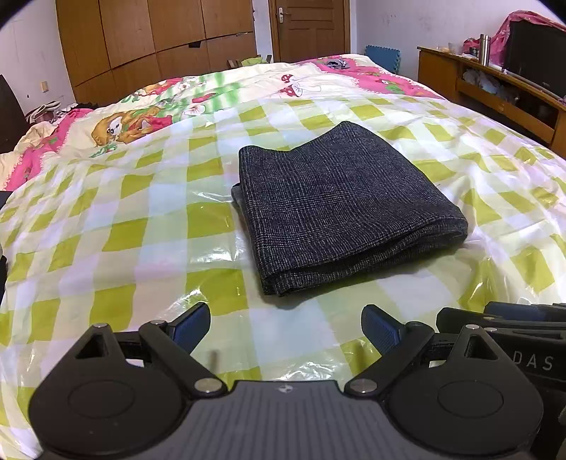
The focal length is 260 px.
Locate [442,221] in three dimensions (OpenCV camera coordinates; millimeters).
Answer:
(147, -23, 214)

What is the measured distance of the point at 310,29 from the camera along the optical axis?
2105 mm

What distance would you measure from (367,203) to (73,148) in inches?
36.22

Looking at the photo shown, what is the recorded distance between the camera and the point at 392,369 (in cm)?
6.5

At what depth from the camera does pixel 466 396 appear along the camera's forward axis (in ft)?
0.152

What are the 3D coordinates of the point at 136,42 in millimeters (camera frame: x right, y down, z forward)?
(-1200, -1634, 1385)

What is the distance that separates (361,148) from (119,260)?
1.065 ft

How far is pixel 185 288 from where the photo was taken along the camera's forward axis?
8.86 inches

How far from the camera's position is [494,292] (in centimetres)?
17.8

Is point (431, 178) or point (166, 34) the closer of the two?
point (431, 178)

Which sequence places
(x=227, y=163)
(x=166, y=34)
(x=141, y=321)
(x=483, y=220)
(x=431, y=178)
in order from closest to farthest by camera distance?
(x=141, y=321) < (x=483, y=220) < (x=431, y=178) < (x=227, y=163) < (x=166, y=34)

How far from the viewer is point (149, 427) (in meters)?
0.042

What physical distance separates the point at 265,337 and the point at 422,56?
175.6cm

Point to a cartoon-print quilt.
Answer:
(158, 102)

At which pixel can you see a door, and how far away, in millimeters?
(307, 28), 2091 millimeters

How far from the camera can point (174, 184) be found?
0.341 metres

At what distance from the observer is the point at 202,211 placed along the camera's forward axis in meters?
0.304

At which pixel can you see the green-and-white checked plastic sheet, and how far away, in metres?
(134, 218), 0.298 metres

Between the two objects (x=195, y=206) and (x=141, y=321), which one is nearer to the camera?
(x=141, y=321)

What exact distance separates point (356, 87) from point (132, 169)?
0.642m
